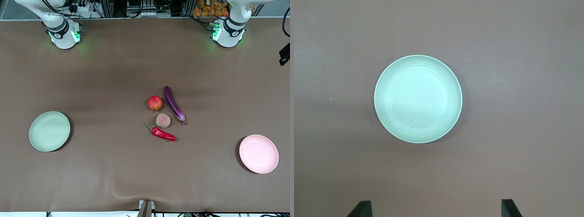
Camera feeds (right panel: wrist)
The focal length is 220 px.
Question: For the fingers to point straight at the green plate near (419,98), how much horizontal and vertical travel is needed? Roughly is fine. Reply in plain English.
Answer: About 7 cm left and 8 cm up.

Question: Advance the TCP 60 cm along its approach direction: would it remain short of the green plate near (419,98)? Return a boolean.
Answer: False

